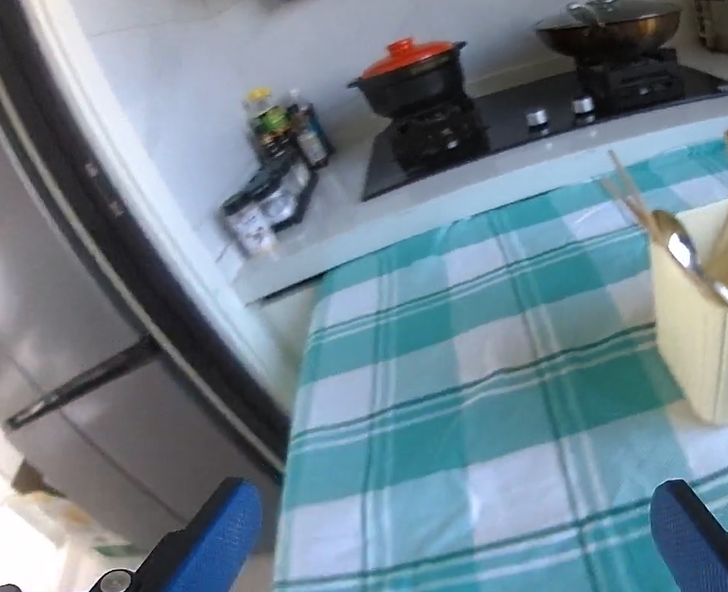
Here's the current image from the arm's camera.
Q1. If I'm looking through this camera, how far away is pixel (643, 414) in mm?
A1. 323 mm

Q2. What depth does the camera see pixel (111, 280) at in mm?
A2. 725 mm

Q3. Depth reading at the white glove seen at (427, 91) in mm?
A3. Not in view

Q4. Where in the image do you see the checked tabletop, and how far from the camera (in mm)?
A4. (495, 454), 366 mm

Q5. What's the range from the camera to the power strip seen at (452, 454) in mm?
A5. Power strip not visible

